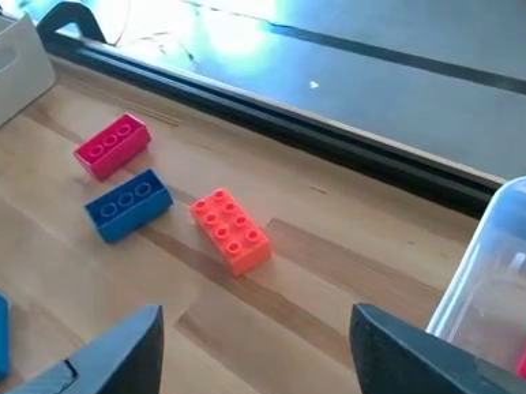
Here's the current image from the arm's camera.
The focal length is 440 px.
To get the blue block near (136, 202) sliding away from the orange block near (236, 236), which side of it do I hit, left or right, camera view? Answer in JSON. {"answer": "right"}
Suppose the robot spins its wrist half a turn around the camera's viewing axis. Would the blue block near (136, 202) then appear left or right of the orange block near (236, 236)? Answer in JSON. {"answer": "right"}
